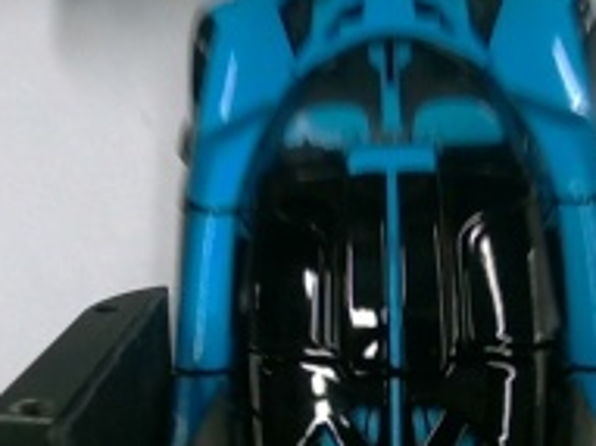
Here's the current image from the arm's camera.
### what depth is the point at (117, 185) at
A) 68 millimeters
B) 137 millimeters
B

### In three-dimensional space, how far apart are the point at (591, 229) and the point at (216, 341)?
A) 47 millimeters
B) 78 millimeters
A

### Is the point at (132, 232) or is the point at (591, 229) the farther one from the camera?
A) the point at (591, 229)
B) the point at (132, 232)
B

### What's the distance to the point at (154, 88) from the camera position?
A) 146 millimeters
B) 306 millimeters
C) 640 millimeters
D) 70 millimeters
A

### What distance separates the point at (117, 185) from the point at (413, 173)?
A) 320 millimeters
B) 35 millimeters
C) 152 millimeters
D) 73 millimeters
D

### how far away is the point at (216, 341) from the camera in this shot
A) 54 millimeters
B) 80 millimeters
B

